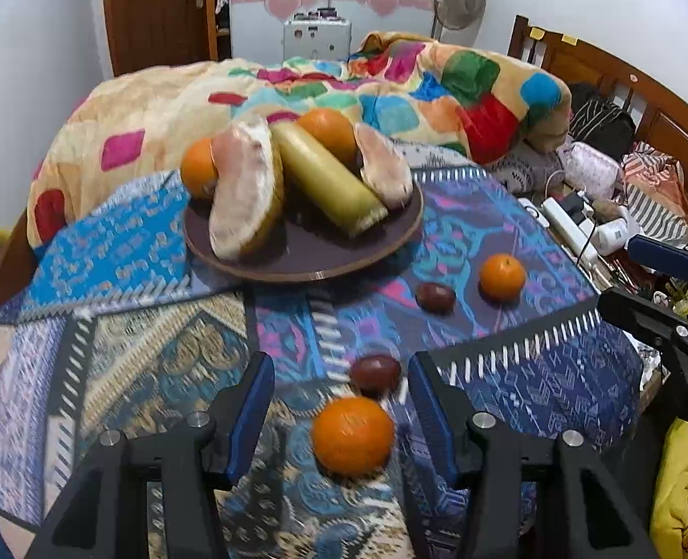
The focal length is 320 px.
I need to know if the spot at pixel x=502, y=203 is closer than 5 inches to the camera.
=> No
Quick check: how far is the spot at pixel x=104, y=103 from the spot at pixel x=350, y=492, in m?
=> Roughly 0.784 metres
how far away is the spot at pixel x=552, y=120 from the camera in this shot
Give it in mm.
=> Roughly 539 millimetres
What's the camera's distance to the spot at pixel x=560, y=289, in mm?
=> Roughly 211 millimetres
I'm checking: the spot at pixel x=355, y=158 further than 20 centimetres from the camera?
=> Yes
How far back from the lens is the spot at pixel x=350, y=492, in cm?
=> Roughly 12.0 centimetres
